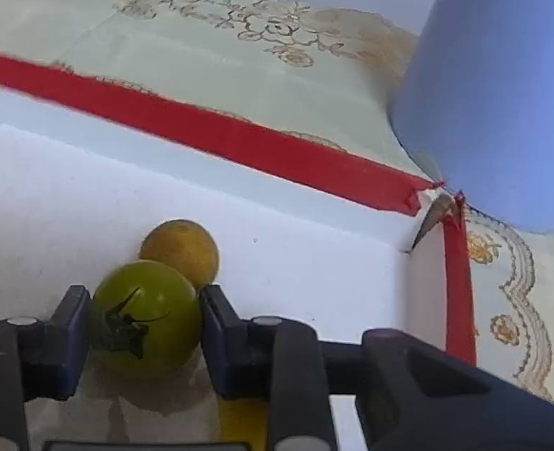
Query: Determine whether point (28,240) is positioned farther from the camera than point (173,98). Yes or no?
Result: No.
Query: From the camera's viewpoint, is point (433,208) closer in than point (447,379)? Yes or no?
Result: No.
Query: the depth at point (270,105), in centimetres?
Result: About 30.8 cm.
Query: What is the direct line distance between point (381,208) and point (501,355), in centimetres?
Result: About 8.5 cm.
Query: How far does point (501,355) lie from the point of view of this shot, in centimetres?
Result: About 21.4 cm.
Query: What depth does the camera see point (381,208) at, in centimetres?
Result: About 22.4 cm.
